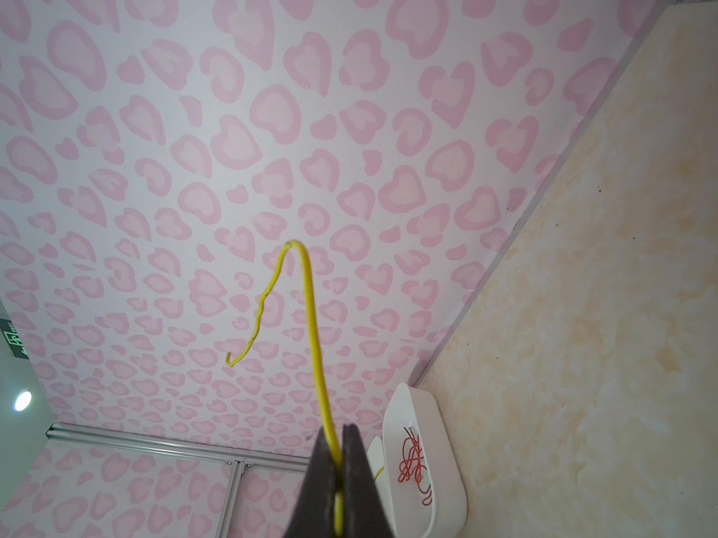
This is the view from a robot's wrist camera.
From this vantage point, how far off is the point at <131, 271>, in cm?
Approx. 56.6 centimetres
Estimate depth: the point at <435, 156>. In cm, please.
Approx. 45.8 centimetres
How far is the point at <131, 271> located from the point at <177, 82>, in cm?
Approx. 36.3 centimetres
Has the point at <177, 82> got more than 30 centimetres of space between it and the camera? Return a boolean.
True
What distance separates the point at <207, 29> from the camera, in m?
Approx. 0.359 metres
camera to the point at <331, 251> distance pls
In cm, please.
Approx. 54.7 centimetres
